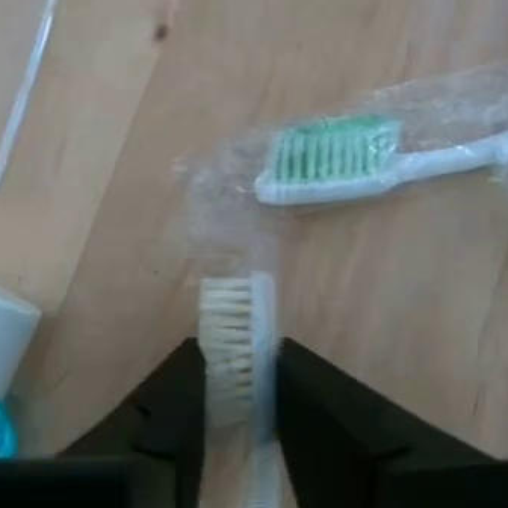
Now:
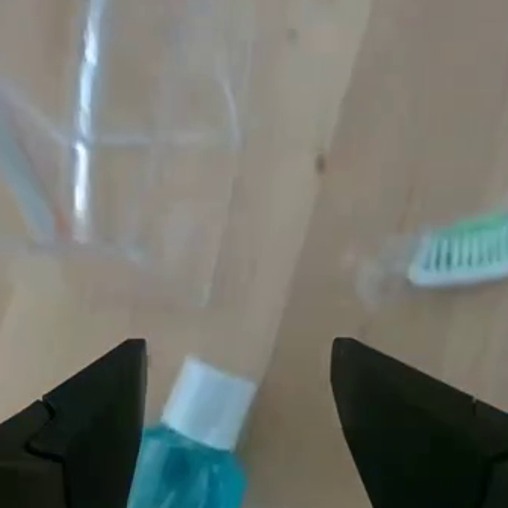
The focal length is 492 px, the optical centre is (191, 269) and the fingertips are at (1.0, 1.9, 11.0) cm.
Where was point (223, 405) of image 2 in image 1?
out of view
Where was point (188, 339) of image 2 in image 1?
out of view
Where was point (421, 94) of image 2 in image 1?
out of view
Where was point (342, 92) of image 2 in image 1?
out of view
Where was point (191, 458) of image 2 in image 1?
out of view
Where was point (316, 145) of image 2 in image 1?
[159, 7]
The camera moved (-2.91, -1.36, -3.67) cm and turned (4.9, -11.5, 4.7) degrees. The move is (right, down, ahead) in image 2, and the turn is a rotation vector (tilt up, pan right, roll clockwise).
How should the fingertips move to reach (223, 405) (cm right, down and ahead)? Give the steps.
Match in image 1: out of view, so can't triangulate
Depth ≈ 15.0 cm
Right of the camera = (x - centre x) · depth / focal length = (223 - 191) · 15.0 / 492 = 1.0 cm
Down from the camera = (y - centre y) · depth / focal length = (405 - 269) · 15.0 / 492 = 4.1 cm
Offset = (right, down, depth) - fingertips = (1.0, 4.1, 15.0) - (1.0, 1.9, 11.0) = (0.0, 2.2, 4.0) cm
Would closing now pinch that exact spot? no
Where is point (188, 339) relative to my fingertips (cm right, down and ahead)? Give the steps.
Match in image 1: out of view, so can't triangulate
Depth ≈ 15.7 cm
Right of the camera = (x - centre x) · depth / focal length = (188 - 191) · 15.7 / 492 = -0.1 cm
Down from the camera = (y - centre y) · depth / focal length = (339 - 269) · 15.7 / 492 = 2.2 cm
Offset = (right, down, depth) - fingertips = (-0.1, 2.2, 15.7) - (1.0, 1.9, 11.0) = (-1.1, 0.3, 4.7) cm
Would closing now pinch that exact spot? no
